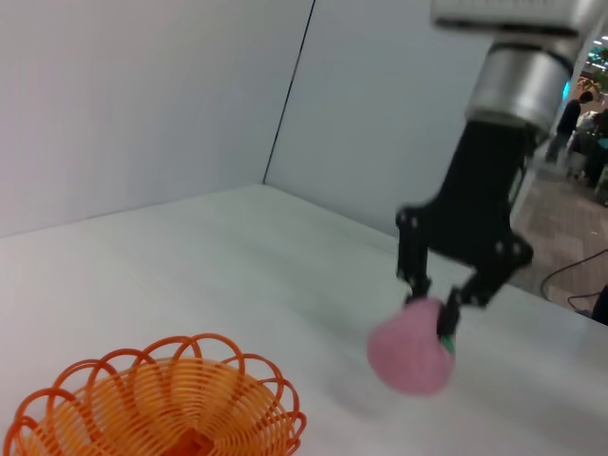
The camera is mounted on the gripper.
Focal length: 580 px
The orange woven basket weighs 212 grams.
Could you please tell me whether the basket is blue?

No, it is not.

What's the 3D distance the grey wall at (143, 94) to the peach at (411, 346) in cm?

39.5

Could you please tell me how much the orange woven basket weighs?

The orange woven basket weighs 212 grams.

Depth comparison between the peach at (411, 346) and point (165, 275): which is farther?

point (165, 275)

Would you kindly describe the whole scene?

A robot arm with a black gripper holds a pink, rounded object above a white table. An orange woven basket sits in the foreground, with pale panels standing behind the table. On the right, part of a wider indoor space can be seen in the background.

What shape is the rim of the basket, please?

The rim is rounded, with a scalloped edge made of loops.

